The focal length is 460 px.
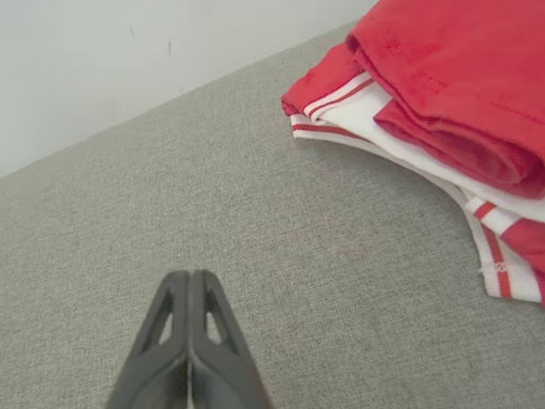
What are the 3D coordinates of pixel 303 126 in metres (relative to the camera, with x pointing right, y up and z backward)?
(0.017, 0.043, -0.268)

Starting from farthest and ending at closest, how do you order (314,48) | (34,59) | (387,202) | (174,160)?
1. (34,59)
2. (314,48)
3. (174,160)
4. (387,202)

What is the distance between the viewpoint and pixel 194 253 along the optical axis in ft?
0.812

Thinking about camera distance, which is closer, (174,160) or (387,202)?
(387,202)

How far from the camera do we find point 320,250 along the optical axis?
0.223 m

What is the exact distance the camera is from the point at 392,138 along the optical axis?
0.208m

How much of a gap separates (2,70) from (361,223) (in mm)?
530

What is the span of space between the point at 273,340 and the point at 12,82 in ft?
1.764

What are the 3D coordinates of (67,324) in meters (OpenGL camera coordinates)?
(-0.113, -0.067, -0.240)

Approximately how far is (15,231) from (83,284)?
0.117 metres

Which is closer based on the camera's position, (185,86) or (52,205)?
(52,205)

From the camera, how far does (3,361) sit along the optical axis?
0.236m

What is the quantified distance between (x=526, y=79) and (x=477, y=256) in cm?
6.9

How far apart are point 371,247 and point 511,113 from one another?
8.0 centimetres

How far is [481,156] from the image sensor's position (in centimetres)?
17.4

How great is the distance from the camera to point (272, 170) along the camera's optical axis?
279 mm

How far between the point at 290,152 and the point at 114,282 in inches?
5.11

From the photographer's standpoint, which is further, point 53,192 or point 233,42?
point 233,42

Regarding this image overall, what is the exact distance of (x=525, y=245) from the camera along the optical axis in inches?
6.75

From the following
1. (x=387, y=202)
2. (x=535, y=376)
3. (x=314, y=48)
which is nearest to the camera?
(x=535, y=376)

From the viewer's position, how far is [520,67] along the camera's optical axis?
0.588 feet

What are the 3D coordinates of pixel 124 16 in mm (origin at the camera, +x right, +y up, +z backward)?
(-175, 223, -540)

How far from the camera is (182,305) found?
0.088m
